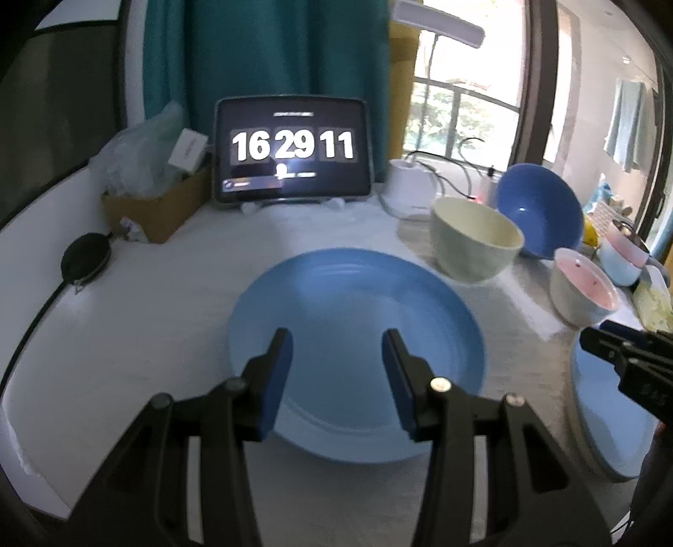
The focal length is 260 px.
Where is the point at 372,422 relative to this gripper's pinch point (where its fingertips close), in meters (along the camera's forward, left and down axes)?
(0.014, -0.024, 0.062)

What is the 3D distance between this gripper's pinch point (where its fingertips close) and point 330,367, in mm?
56

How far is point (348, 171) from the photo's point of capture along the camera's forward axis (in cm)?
37.9

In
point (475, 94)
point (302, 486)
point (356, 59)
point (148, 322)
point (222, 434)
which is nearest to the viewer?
point (222, 434)

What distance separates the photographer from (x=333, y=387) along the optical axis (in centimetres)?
16.4

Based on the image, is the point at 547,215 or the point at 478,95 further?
the point at 478,95

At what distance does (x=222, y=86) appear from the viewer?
1.107 feet

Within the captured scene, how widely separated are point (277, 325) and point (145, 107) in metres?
0.441

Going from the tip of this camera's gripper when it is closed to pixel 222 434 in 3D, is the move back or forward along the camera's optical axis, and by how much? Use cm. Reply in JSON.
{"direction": "back", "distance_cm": 7.6}

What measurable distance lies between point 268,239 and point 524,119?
2.094ft

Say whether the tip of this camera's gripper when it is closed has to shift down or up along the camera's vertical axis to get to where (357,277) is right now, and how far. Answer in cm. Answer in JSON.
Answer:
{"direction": "up", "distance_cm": 3.0}

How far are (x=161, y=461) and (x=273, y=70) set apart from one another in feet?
1.567

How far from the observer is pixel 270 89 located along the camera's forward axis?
34.4 centimetres

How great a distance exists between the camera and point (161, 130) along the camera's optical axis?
242mm

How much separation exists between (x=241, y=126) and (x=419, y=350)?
374 millimetres

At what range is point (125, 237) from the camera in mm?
279

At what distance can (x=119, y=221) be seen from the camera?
259 millimetres

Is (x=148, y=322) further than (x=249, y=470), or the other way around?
(x=148, y=322)

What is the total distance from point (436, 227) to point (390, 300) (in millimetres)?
96

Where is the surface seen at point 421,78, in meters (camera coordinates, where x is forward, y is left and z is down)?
(1.412, -0.634, -1.416)

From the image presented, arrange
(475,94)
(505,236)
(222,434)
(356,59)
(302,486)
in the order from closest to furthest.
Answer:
(222,434) → (302,486) → (505,236) → (356,59) → (475,94)

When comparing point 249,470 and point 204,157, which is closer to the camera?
point 249,470

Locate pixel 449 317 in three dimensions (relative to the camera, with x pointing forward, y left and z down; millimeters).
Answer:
(207, -100, 40)

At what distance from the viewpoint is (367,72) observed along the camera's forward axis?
1.045ft

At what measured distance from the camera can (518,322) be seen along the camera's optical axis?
8.69 inches

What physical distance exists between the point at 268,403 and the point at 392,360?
0.167 feet

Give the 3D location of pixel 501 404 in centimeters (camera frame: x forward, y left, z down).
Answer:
(6.4, -5.6, 4.4)
